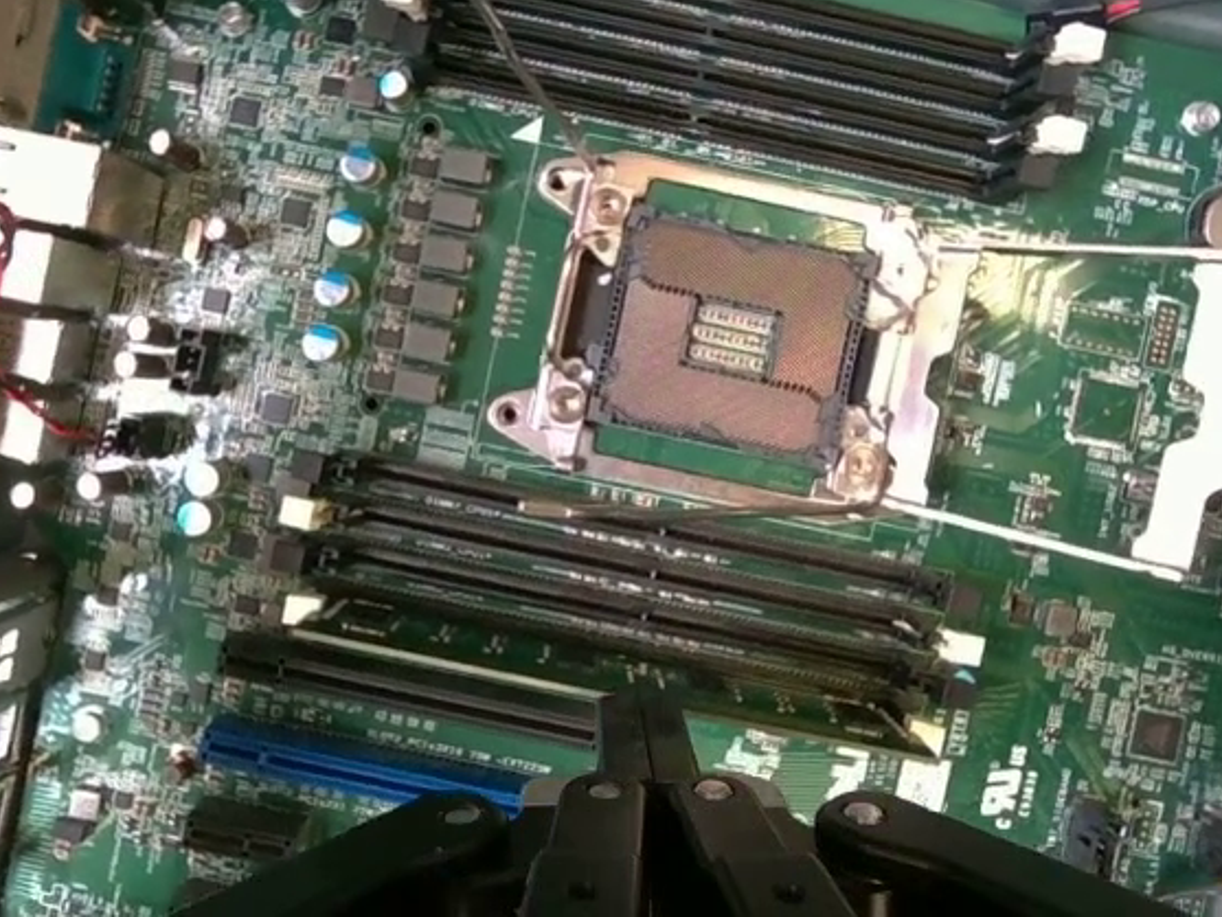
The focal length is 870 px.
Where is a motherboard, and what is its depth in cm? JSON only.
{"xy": [828, 406], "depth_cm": 20.2}
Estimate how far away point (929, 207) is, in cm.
20.4
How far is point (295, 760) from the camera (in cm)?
19.5
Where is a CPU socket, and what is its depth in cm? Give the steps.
Position in the image: (700, 334)
Opposite edges: (555, 302), (925, 379)
Apparent span = √((925 - 555)² + (379 - 302)²) = 378 px
Physical span ≈ 8.6 cm
Distance = focal length × physical span / apparent span = 870 × 8.6 / 378 = 19.8 cm
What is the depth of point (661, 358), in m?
0.202
